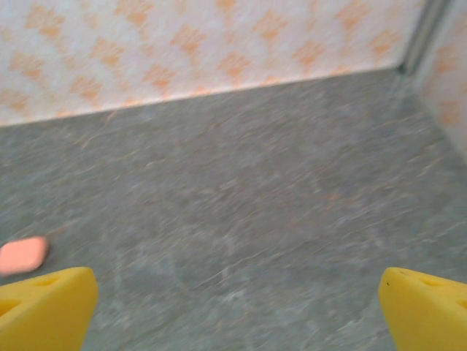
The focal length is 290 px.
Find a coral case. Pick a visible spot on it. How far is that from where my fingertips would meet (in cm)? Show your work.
Where the fingertips would meet: pixel (237, 280), depth ~ 9.3 cm
Coral case: pixel (23, 254), depth ~ 36.7 cm
Ahead = object depth - fingertip depth = 36.7 - 9.3 = 27.4 cm
Right of the fingertips ~ -27.7 cm
Down from the fingertips ~ 7.1 cm
Total distance = sqrt(ahead**2 + right**2 + down**2) = sqrt(27.4**2 + (-27.7)**2 + 7.1**2) = 39.6 cm
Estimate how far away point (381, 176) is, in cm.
40.5
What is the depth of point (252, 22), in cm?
48.0
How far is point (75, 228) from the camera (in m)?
0.405
